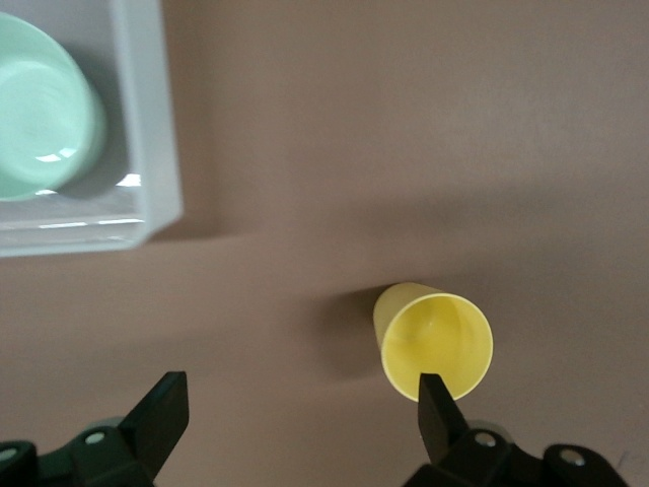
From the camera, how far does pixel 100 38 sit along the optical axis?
0.30 meters

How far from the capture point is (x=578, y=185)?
0.34 m

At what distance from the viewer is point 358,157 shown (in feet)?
1.07

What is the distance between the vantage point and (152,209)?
0.32 metres

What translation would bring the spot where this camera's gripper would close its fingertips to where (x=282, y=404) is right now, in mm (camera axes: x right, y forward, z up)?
(-30, 186, -77)

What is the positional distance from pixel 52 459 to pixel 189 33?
30.0 cm

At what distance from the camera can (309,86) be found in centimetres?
31.4

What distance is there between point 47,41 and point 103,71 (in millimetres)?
37

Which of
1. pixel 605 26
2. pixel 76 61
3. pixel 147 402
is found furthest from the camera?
pixel 605 26

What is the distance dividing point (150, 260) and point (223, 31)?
0.19 m

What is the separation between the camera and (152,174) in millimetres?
316

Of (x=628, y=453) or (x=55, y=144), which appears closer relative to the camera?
(x=55, y=144)

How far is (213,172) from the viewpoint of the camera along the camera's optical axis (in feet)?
1.04

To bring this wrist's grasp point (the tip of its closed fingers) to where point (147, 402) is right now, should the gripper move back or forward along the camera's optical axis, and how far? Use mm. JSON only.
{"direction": "back", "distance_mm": 40}

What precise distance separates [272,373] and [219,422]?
0.215 ft

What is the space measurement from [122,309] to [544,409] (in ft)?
1.29

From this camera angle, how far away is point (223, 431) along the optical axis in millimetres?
350

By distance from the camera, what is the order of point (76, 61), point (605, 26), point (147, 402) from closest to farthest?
1. point (147, 402)
2. point (76, 61)
3. point (605, 26)

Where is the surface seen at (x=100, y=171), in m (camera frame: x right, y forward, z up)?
(-0.182, 0.313, 0.061)

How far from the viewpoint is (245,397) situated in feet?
1.14

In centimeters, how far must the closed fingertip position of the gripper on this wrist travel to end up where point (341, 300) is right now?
17.8

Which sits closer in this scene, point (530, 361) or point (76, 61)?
point (76, 61)

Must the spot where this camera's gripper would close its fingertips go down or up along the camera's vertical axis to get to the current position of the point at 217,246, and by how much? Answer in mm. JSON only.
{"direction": "up", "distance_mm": 64}

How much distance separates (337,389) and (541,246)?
22.2cm

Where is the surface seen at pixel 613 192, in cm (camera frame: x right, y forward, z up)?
(25.2, 34.5, 4.9)

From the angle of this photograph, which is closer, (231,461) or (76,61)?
(76,61)

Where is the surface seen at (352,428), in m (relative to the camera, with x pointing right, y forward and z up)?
(0.023, 0.358, -0.166)
